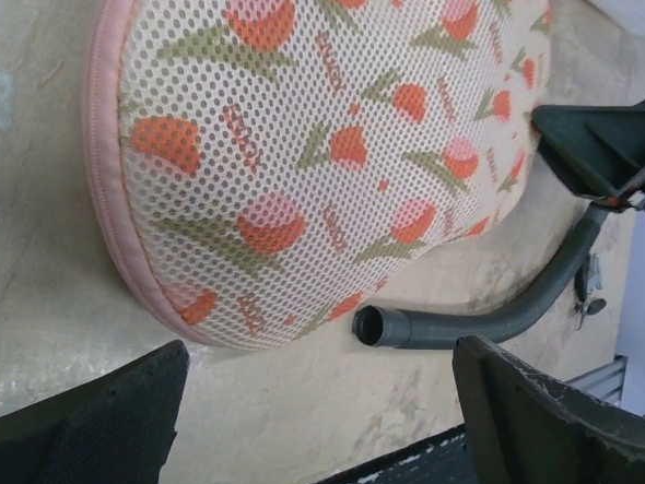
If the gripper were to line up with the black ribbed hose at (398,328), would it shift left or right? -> right
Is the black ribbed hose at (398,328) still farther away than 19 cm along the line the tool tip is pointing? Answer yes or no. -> no
